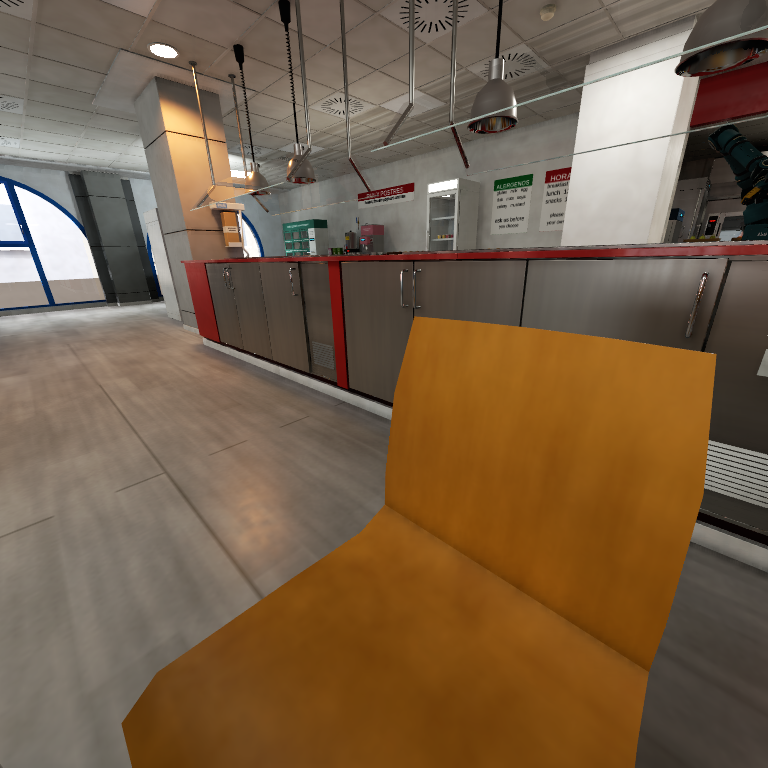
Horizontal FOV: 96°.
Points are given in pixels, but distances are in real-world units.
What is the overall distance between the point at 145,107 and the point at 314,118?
1898 mm

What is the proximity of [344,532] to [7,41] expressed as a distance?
463.9 cm

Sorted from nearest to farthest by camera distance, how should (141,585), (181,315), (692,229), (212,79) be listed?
(141,585), (212,79), (181,315), (692,229)

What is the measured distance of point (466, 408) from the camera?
47.6cm

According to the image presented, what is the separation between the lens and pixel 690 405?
1.009ft

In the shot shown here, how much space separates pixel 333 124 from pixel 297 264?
376.5 cm

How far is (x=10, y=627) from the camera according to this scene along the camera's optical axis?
2.961ft

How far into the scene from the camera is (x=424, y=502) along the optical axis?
54.5cm

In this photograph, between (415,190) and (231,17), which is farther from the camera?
(415,190)

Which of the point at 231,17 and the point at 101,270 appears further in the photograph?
the point at 101,270

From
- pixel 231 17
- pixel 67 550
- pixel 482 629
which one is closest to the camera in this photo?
pixel 482 629

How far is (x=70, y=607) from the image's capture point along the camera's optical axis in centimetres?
95.1

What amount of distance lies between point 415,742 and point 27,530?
1590 millimetres

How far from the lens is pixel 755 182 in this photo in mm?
1547

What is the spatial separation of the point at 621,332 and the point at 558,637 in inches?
38.22

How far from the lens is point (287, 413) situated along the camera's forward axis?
6.878ft

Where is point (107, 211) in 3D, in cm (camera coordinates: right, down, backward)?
(-553.7, -345.4, -691.6)

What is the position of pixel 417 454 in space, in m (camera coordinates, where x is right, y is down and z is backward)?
(0.052, 0.110, -0.541)

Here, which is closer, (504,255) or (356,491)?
(504,255)

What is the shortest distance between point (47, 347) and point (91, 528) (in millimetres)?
3990

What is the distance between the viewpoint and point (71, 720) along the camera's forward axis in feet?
2.347

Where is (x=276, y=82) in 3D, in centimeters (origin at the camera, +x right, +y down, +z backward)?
(-110.0, -308.5, -353.4)

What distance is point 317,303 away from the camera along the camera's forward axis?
7.135ft
